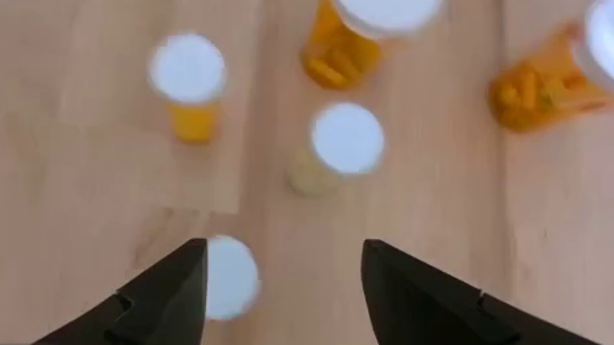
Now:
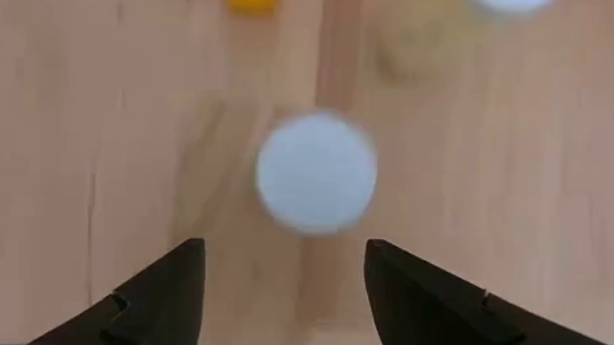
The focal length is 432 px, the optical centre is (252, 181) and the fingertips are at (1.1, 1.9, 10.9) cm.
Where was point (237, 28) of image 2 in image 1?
[182, 153]
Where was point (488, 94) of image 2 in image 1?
[365, 208]
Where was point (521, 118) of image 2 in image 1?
[390, 226]
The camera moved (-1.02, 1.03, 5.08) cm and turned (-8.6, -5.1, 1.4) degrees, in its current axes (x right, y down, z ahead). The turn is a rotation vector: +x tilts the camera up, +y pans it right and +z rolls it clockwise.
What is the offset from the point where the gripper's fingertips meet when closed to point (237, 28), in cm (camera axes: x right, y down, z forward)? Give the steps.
Match in image 1: (182, 153)
Lens distortion: small
Corrected for the turn = (182, 153) rotated by (8.6, 5.1, -1.4) degrees = (219, 89)
Shift in y = 89 - 28 = 61 px
Pixels from centre = 89 - 181 = -92 px
Depth = (focal length * move down - pixels from centre * move ahead) / shift = (432 * 1.03 - (-92) * 5.08) / 61 = (444.96 - (-467.36)) / 61 = 912.32 / 61 = 15.0 cm
Right of the camera = (x - centre x) * depth / focal length = (237 - 252) * 15.0 / 432 = -0.5 cm
Down from the camera = (y - centre y) * depth / focal length = (28 - 181) * 15.0 / 432 = -5.3 cm
From the fingertips = (right, down, depth) - fingertips = (-0.5, -5.3, 15.0) - (1.1, 1.9, 10.9) = (-1.6, -7.2, 4.1) cm
Between the fingers? no
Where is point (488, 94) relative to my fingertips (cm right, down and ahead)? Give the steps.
Match in image 1: (365, 208)
Lens distortion: small
Corrected for the turn = (365, 208) rotated by (8.6, 5.1, -1.4) degrees = (407, 139)
Shift in x = 407 - 488 = -81 px
Pixels from centre = 407 - 252 = 155 px
Depth = (focal length * move right - pixels from centre * move ahead) / shift = (432 * (-1.02) - 155 * 5.08) / (-81) = (-440.64 - 787.4) / (-81) = -1228.04 / (-81) = 15.2 cm
Right of the camera = (x - centre x) * depth / focal length = (488 - 252) * 15.2 / 432 = 8.3 cm
Down from the camera = (y - centre y) * depth / focal length = (94 - 181) * 15.2 / 432 = -3.1 cm
From the fingertips = (right, down, depth) - fingertips = (8.3, -3.1, 15.2) - (1.1, 1.9, 10.9) = (7.2, -5.0, 4.3) cm
Between the fingers? no
